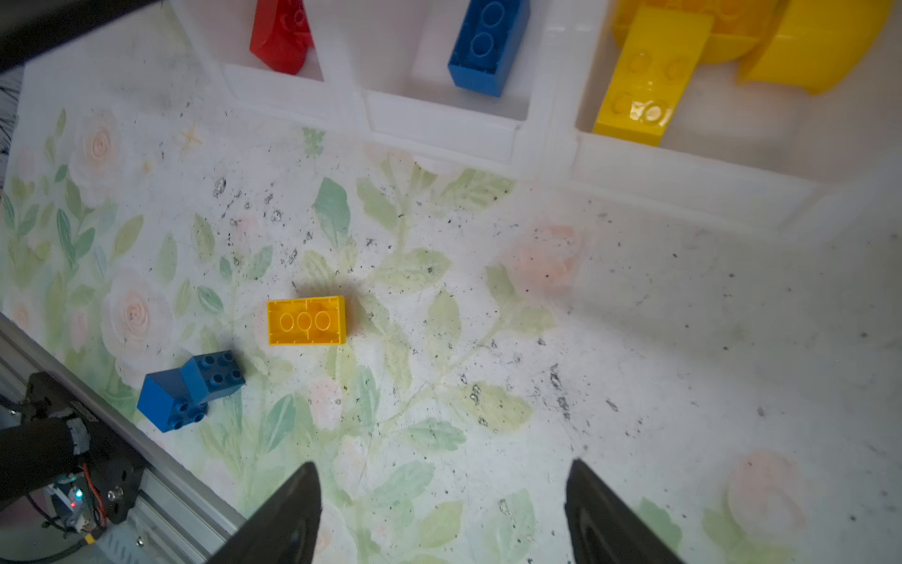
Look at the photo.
Input: If this photo were cropped to just its right half, would most of the loose yellow brick at (x=307, y=321) survive the crop?
Output: No.
Input: If each half of the frame held a separate inventory, which half's inventory, right or left, would be missing the loose yellow brick at (x=307, y=321)?
Output: Right.
